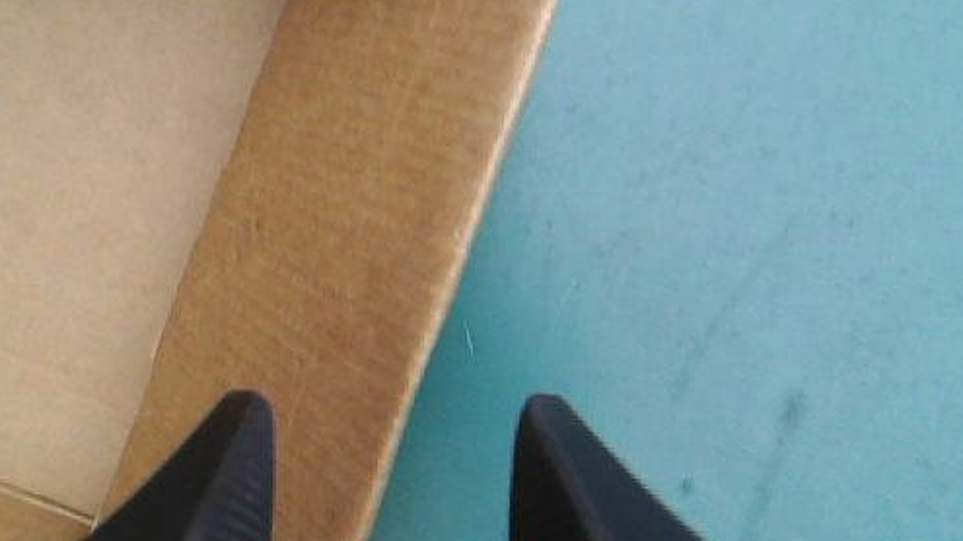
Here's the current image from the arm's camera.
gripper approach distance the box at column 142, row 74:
18.8 centimetres
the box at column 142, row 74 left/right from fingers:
Left 7.5 centimetres
